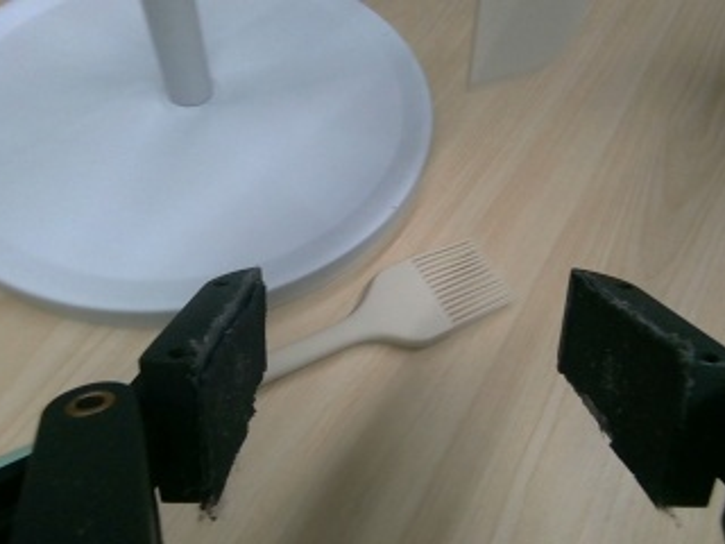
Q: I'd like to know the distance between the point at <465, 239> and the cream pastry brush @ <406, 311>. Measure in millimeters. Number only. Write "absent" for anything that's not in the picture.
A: 46
